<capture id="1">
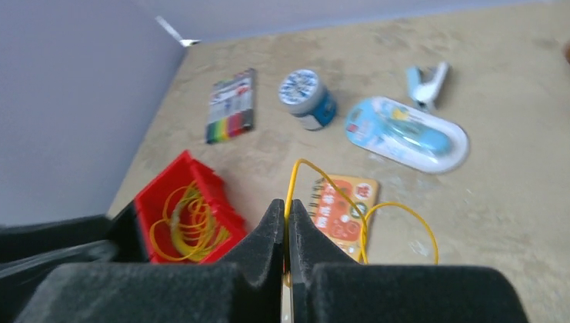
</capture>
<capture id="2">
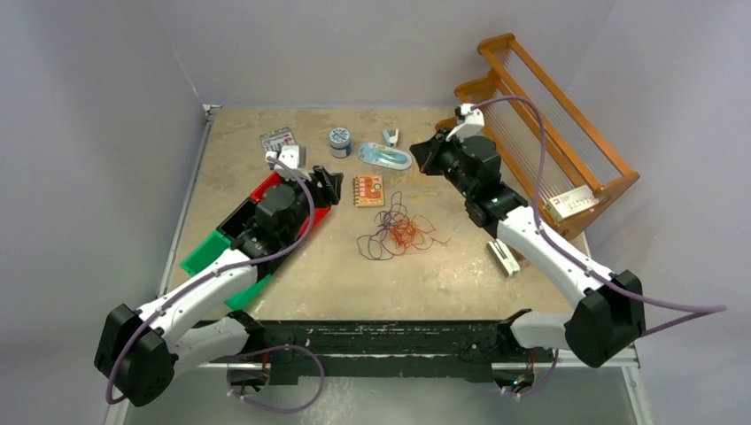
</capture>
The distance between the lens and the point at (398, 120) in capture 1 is 427mm.
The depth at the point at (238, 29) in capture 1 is 724mm.
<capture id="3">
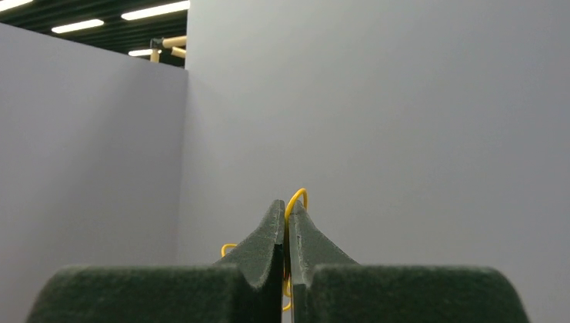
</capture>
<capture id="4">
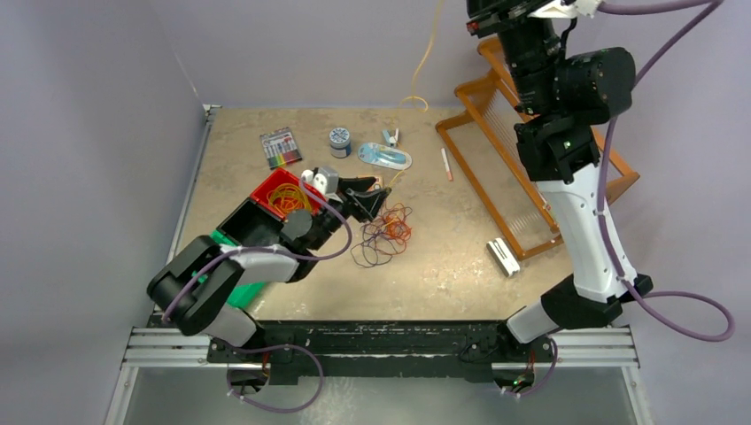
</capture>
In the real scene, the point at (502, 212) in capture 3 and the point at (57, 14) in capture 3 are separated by 4922mm, point to point.
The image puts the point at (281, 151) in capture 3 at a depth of 726mm.
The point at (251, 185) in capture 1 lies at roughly 530mm from the camera.
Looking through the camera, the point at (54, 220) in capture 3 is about 694mm away.
